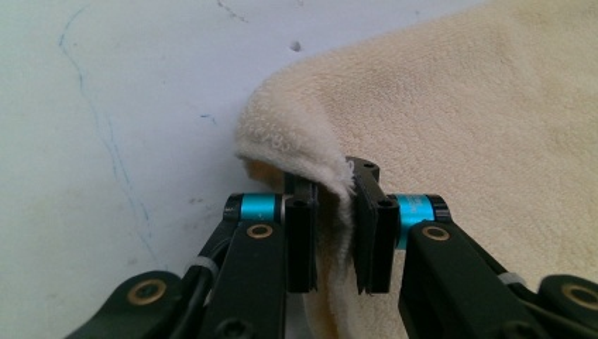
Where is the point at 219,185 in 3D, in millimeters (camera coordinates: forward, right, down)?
(110, -29, 6)

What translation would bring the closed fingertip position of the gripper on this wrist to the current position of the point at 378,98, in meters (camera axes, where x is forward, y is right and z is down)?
(0.011, 0.023, -0.036)

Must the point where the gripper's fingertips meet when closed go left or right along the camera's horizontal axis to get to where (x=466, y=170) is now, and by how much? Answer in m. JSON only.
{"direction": "right", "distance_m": 0.055}

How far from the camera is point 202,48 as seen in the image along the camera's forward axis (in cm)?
13.7

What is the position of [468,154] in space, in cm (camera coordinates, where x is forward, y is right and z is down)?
(12.3, 6.9, -0.6)

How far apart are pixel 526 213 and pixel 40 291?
0.523 ft

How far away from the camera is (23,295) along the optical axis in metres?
0.09

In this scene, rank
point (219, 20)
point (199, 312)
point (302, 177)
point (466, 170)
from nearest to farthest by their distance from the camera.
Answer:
point (199, 312), point (302, 177), point (466, 170), point (219, 20)

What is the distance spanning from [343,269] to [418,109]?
8.0 centimetres

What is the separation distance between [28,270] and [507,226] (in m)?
0.15

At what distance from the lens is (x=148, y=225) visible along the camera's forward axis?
0.10 m

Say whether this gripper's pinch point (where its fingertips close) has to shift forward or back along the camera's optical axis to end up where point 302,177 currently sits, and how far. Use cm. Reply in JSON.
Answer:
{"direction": "back", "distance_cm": 2.4}

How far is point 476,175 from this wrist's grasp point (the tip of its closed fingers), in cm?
5.9

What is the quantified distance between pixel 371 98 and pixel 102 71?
10.9cm

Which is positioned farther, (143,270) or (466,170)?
(466,170)

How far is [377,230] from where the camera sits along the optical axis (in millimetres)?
76

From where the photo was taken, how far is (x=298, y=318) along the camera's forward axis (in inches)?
3.13

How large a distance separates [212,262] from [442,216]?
0.189 feet

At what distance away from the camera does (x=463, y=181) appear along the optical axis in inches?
4.46

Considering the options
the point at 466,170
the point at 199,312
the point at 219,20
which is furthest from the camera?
the point at 219,20

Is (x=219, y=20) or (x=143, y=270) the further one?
(x=219, y=20)

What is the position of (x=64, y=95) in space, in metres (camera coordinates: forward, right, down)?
(0.115, -0.089, -0.028)

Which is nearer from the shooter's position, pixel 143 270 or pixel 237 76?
pixel 143 270

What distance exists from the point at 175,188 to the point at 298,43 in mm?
92

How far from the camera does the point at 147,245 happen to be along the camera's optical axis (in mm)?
97

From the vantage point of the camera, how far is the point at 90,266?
9.1 cm

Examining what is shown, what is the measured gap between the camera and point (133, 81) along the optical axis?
0.404 feet
